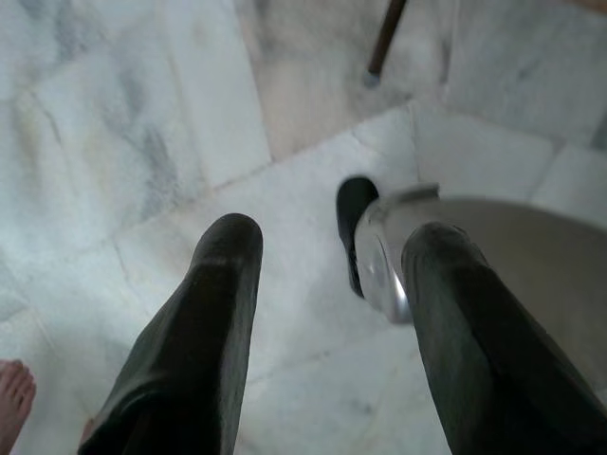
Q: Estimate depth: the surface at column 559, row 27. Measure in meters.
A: It's about 0.575m away.
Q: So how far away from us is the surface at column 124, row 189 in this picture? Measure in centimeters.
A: I'd estimate 64.1cm.
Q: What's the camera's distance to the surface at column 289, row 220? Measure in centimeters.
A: Maybe 62.9cm.
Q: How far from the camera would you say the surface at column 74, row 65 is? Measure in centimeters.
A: I'd say 61.6cm.
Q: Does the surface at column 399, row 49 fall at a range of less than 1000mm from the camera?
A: yes
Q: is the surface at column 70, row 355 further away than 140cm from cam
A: no
